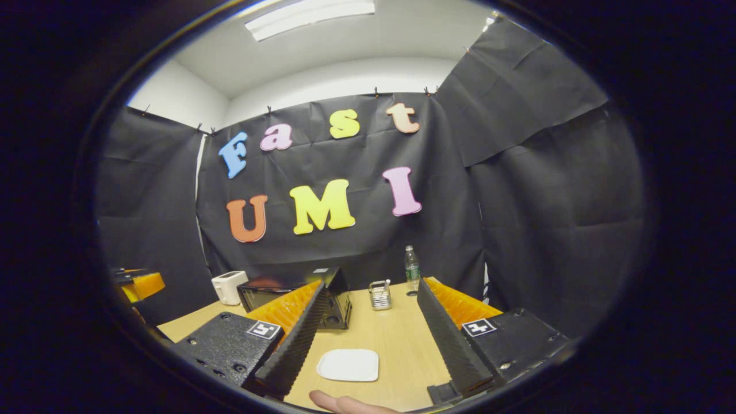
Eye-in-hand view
the spot at pixel x=345, y=194 z-depth (cm): 105.4
the oven at x=269, y=294 camera depth (cm): 46.0
the spot at pixel x=238, y=141 depth (from camera) (cm): 104.5
distance camera to the spot at pixel x=482, y=315 (cm): 7.8
depth to the spot at pixel x=273, y=117 (cm): 110.6
which nearer the spot at pixel x=245, y=191 or the spot at pixel x=261, y=95: spot at pixel x=245, y=191
distance from camera to the spot at pixel x=491, y=322 (cm): 6.2
